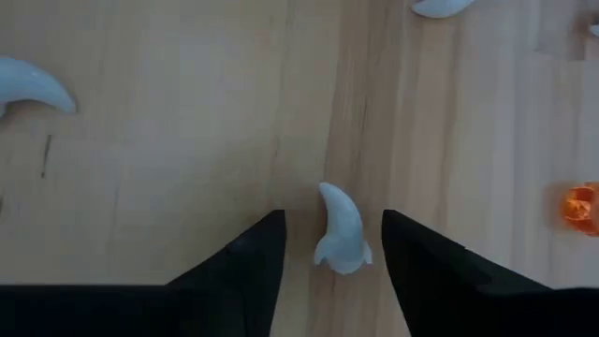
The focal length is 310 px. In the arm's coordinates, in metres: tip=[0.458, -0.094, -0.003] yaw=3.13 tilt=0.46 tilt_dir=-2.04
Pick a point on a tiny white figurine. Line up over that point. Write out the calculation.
Tiny white figurine: at (342, 248)
Where the gripper would land: (332, 221)
Error right in the image ≈ 0.001 m
Error up in the image ≈ -0.008 m
Image right, in the arm's axes = (cos(yaw), sin(yaw)) = (cos(3.13), sin(3.13)) = (-1.000, 0.012)
Image up, in the arm's axes = (-sin(yaw), cos(yaw)) = (-0.012, -1.000)
Move = error right × image right + error up × image up = 0.001 × (-1.000, 0.012) + (-0.008) × (-0.012, -1.000) = (-0.001, 0.008) m
Target = tip + move = (0.458, -0.094) + (-0.001, 0.008) = (0.457, -0.086) m
Length of the move = √((-0.001)² + 0.008²) = 0.008 m
Lined up to begin with (within 0.02 m)? 0.008 < 0.02, so yes
